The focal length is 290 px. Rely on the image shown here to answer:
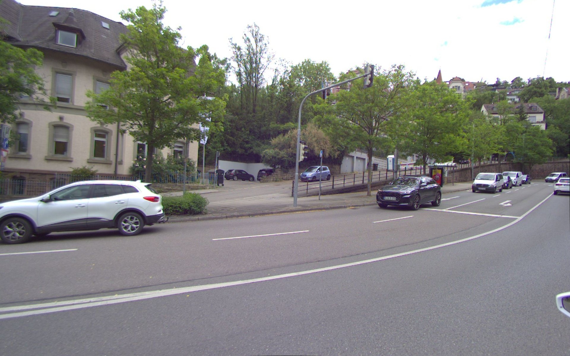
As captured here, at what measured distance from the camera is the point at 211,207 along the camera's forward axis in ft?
46.4

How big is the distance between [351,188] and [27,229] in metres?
19.9

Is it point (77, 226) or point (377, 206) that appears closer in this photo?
point (77, 226)

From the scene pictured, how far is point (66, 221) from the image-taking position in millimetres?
7910

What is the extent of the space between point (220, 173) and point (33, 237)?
18.2m

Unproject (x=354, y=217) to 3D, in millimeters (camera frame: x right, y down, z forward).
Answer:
(2715, 1438, 11824)

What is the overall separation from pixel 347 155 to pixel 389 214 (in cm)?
2717

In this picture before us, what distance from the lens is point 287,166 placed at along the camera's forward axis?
30.9 metres

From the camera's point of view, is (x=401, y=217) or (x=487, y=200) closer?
(x=401, y=217)

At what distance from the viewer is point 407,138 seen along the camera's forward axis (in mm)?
25684

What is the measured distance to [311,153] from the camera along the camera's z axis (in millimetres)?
32130

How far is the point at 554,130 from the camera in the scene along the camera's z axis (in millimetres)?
75480

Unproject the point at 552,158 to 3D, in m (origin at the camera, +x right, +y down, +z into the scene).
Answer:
(59.17, -4.54, 65.12)

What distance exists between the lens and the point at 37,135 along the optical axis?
2002 cm

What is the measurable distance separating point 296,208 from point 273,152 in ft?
52.0

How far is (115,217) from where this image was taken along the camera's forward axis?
8396 mm

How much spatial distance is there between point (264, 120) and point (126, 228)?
3712cm

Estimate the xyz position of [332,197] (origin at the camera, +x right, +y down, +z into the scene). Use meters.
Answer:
(2.86, 1.03, 18.21)

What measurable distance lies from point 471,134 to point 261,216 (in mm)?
46292

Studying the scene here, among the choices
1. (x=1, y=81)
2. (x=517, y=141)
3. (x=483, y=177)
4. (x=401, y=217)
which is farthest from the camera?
(x=517, y=141)

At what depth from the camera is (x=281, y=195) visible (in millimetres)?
18696

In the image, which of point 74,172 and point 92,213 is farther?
point 74,172

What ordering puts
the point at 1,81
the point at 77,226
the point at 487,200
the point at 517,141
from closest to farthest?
the point at 77,226 < the point at 1,81 < the point at 487,200 < the point at 517,141
